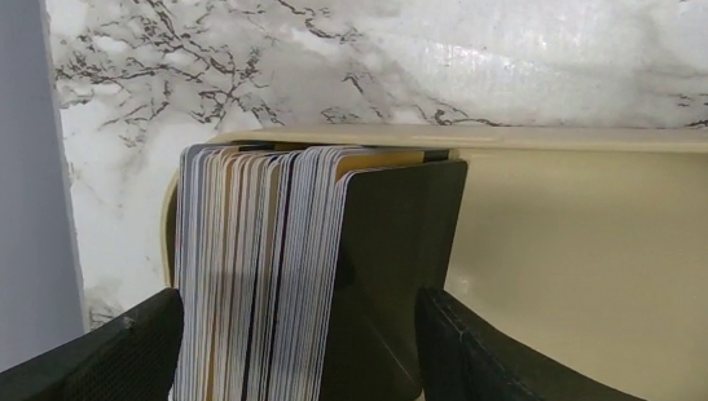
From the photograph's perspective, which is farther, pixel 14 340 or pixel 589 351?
pixel 14 340

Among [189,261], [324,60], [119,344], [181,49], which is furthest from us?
[181,49]

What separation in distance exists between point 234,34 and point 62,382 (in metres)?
0.15

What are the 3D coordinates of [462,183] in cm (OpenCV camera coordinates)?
(3.3, -0.5, 17.7)

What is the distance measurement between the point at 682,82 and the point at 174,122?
0.570 ft

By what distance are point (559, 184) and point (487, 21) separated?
5.2 cm

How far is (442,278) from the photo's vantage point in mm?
184

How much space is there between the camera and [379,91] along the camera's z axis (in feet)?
0.61

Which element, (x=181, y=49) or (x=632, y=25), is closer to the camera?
(x=632, y=25)

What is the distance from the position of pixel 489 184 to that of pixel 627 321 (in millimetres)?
57

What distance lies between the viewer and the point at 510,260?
0.582ft

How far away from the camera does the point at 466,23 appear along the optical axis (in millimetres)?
172

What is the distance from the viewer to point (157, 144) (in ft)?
0.75

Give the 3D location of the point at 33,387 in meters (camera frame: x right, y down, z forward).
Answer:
(-0.047, 0.027, 0.078)

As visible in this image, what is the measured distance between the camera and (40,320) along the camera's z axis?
0.29 meters

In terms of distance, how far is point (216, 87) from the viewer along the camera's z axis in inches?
8.34

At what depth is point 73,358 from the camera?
0.09m

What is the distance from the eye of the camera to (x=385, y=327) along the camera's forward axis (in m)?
0.17

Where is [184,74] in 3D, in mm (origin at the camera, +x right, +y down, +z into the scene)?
(-66, -49, 217)

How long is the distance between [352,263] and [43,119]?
0.696 feet

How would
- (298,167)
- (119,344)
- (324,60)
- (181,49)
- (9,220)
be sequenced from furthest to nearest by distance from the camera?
(9,220), (181,49), (324,60), (298,167), (119,344)

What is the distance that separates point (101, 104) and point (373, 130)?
139 mm

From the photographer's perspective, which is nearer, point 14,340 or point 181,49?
point 181,49
